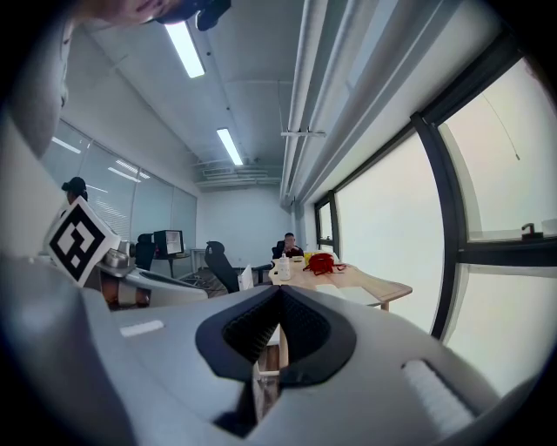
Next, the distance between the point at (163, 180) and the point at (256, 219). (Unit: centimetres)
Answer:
~265 centimetres.
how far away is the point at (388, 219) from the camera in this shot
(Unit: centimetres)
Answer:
~102 centimetres.
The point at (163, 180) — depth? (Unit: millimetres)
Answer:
~2321 millimetres.
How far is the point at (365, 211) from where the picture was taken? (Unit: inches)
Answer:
~53 inches.
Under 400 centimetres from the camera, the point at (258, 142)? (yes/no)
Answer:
Yes.
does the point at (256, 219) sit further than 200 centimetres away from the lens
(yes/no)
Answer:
Yes.
